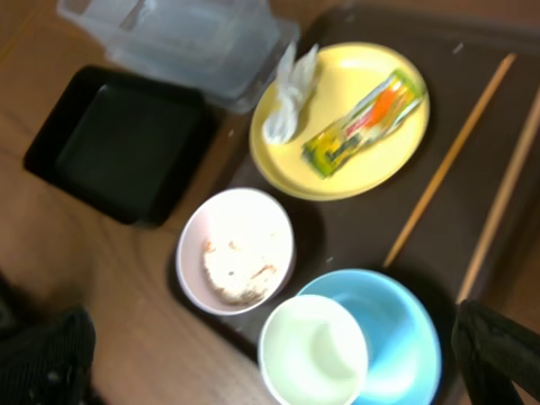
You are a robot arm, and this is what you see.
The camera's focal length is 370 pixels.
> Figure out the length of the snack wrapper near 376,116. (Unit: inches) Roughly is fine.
5 in
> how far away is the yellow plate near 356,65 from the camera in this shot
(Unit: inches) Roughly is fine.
16 in
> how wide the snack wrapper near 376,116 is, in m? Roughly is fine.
0.04 m
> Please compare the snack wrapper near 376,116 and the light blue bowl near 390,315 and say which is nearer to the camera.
the light blue bowl
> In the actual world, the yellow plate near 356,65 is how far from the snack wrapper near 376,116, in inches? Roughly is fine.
3 in
